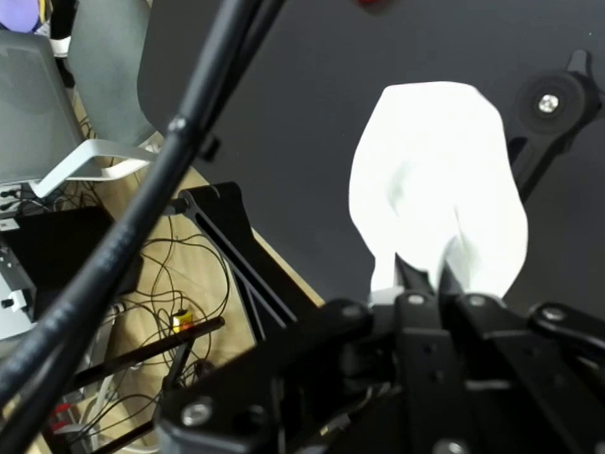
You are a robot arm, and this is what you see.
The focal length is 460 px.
- Measure point 425,301 to point 497,313, straight line. [mm]
- roughly 19 mm
- Find the depth of point 50,148. [mm]
- roughly 1512 mm
- For this image, determine the depth of point 497,313. [mm]
- roughly 119 mm
- How much farther than point 581,326 is point 404,268 from the camera in mm?
- roughly 42 mm
